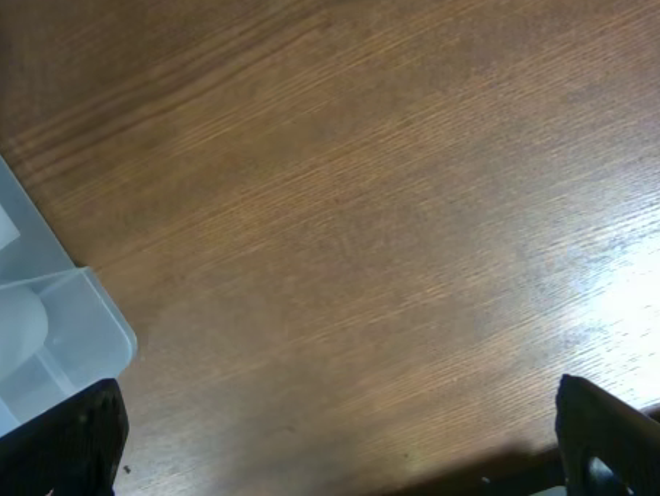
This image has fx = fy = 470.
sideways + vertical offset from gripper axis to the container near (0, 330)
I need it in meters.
0.196 meters left / 0.097 meters down
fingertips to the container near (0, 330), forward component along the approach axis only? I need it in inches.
6.1 inches
